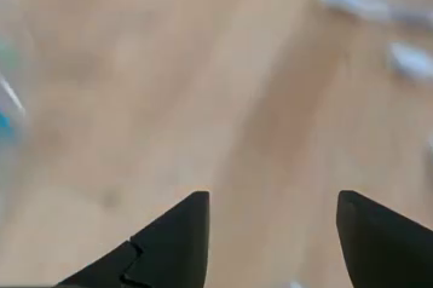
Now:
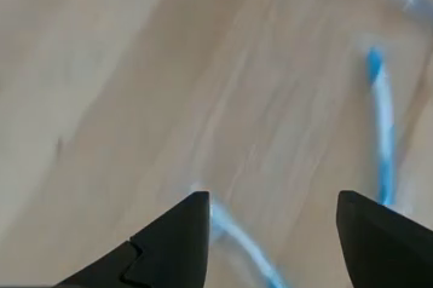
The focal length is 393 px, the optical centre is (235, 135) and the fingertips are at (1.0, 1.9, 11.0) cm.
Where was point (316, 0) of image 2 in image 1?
[383, 100]
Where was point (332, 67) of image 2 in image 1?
[404, 164]
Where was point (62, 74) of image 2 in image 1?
[168, 182]
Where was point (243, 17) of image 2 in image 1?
[321, 121]
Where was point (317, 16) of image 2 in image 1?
[385, 117]
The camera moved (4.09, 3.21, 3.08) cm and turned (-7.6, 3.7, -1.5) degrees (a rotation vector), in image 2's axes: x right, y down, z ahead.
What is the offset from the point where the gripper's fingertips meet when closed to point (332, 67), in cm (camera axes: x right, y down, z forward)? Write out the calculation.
Match in image 1: (404, 164)
Lens distortion: small
With the camera's turn undone = (404, 164) rotated by (7.6, -3.7, 1.5) degrees = (374, 116)
Shift in y = 116 - 67 = 49 px
Pixels from centre = 116 - 135 = -19 px
Depth = (focal length × move down - pixels from centre × move ahead) / shift = (393 × 3.21 - (-19) × 3.08) / 49 = (1261.53 - (-58.52)) / 49 = 1320.05 / 49 = 26.9 cm
Right of the camera = (x - centre x) × depth / focal length = (332 - 235) × 26.9 / 393 = 6.6 cm
Down from the camera = (y - centre y) × depth / focal length = (67 - 135) × 26.9 / 393 = -4.7 cm
From the fingertips = (right, down, depth) - fingertips = (6.6, -4.7, 26.9) - (1.0, 1.9, 11.0) = (5.6, -6.6, 15.9) cm
Between the fingers? no
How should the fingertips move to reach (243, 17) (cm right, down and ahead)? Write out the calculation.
Match in image 1: (321, 121)
Lens distortion: small
With the camera's turn undone = (321, 121) rotated by (7.6, -3.7, 1.5) degrees = (297, 71)
Shift in x = 297 - 243 = 54 px
Pixels from centre = 297 - 235 = 62 px
Depth = (focal length × move right - pixels from centre × move ahead) / shift = (393 × 4.09 - 62 × 3.08) / 54 = (1607.37 - 190.96) / 54 = 1416.41 / 54 = 26.2 cm
Right of the camera = (x - centre x) × depth / focal length = (243 - 235) × 26.2 / 393 = 0.5 cm
Down from the camera = (y - centre y) × depth / focal length = (17 - 135) × 26.2 / 393 = -7.9 cm
From the fingertips = (right, down, depth) - fingertips = (0.5, -7.9, 26.2) - (1.0, 1.9, 11.0) = (-0.5, -9.8, 15.2) cm
Between the fingers? no
